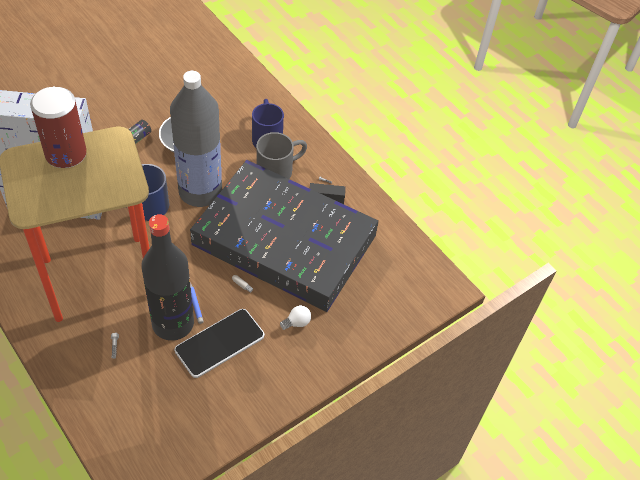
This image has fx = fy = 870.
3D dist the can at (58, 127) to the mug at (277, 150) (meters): 0.6
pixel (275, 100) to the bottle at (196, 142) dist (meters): 0.4
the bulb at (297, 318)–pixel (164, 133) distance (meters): 0.5
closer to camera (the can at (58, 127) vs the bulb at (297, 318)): can
